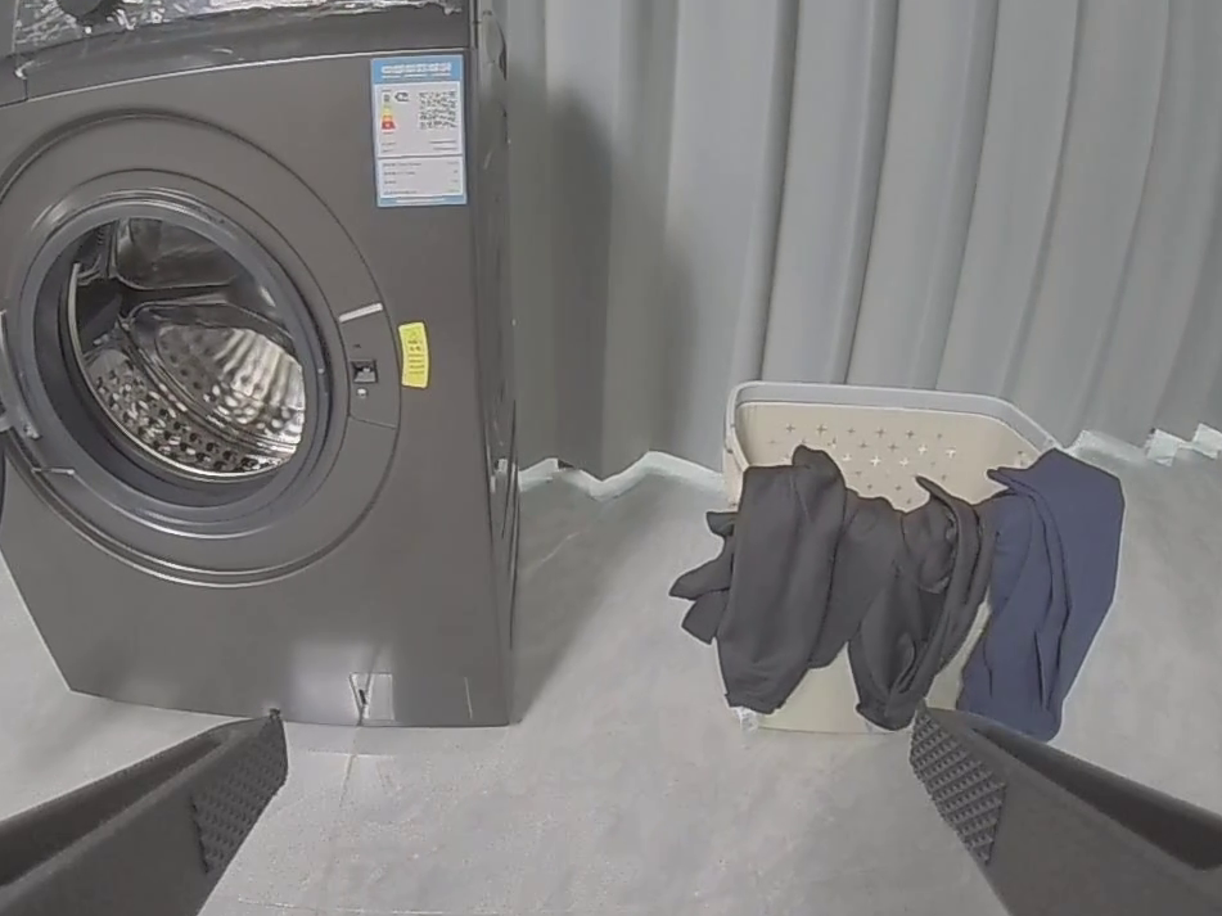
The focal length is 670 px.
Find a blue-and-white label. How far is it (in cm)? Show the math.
Pixel: (419, 91)
Endpoints: (416, 57), (421, 205)
Apparent size = √((421 − 416)² + (205 − 57)²) = 148 px
Physical size ≈ 11.0 cm
Distance = focal length × physical size ÷ apparent size = 670 × 11.0 ÷ 148 = 49.8 cm
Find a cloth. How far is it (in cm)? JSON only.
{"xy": [1053, 515], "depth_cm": 53.7}
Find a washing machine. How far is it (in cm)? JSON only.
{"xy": [179, 338], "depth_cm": 83.9}
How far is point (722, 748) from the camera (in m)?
0.717
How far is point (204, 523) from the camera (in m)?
0.600
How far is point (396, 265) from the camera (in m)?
0.508
